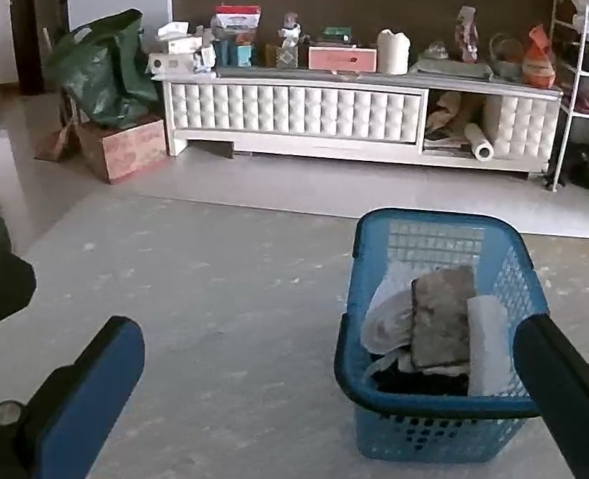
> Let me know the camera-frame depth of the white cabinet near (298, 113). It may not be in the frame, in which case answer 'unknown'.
~1.75 m
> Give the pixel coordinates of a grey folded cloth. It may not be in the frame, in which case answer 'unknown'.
(442, 311)
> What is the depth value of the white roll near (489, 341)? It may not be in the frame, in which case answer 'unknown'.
~0.36 m
